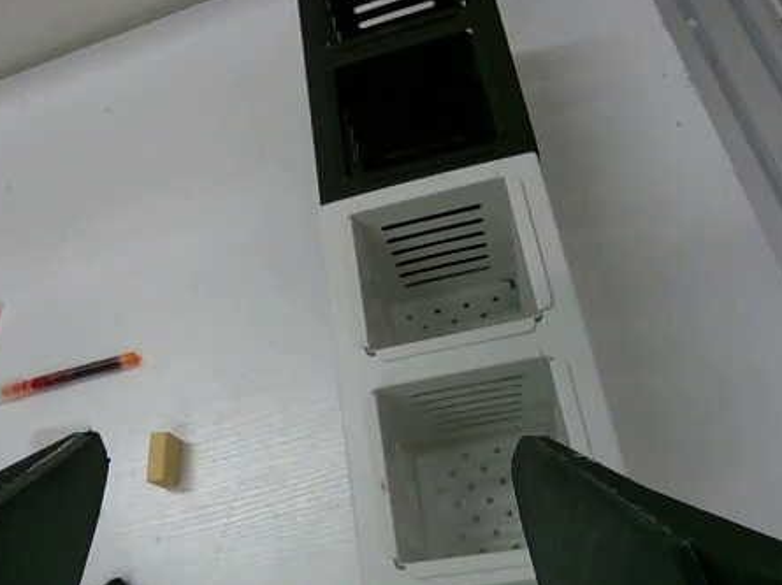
- How far do the arm's fingertips sit from the beige eraser located at <164, 455> (cm)?
- Something like 31.2 cm.
